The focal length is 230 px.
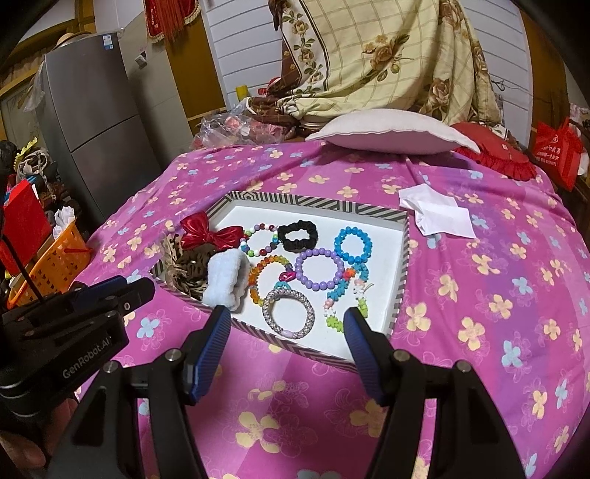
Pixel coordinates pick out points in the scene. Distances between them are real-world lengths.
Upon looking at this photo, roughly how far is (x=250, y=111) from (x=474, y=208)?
89.3cm

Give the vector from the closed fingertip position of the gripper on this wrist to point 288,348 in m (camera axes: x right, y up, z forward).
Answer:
(0.003, -0.058, 0.080)

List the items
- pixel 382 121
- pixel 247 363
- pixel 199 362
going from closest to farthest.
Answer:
pixel 199 362
pixel 247 363
pixel 382 121

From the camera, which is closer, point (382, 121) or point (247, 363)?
point (247, 363)

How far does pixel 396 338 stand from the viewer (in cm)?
20.0

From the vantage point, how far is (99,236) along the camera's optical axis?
53.0 centimetres

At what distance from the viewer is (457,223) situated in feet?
0.932

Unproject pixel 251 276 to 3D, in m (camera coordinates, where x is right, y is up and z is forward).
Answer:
(-0.044, -0.032, 0.297)

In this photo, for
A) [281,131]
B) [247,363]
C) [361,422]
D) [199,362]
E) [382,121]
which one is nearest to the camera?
[199,362]

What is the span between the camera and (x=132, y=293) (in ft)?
0.421

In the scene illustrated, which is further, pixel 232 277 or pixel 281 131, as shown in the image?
pixel 281 131

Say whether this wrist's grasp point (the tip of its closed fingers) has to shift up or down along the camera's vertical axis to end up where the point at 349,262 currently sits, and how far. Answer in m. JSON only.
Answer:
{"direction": "up", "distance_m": 0.022}

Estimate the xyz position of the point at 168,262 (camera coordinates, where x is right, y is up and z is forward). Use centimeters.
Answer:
(-16.8, -1.6, 29.8)

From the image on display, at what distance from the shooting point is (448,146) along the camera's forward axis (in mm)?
386

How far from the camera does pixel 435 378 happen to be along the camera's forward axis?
6.0 cm

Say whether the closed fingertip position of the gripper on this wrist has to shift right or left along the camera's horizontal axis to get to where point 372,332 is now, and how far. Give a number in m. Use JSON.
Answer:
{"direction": "right", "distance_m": 0.038}

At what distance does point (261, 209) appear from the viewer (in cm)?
41.8

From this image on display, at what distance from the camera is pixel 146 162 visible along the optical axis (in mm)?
1210

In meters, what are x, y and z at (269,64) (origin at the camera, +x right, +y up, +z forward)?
(-0.078, 0.967, 0.865)

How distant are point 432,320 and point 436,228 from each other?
0.152 meters

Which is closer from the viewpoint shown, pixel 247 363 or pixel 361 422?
pixel 361 422

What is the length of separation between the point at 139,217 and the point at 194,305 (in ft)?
1.421

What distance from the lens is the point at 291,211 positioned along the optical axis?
1.283 feet

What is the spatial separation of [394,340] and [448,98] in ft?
3.195

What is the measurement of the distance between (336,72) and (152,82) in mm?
1350

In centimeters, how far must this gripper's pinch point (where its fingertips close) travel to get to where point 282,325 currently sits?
12.3

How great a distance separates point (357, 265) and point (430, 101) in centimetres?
84.4
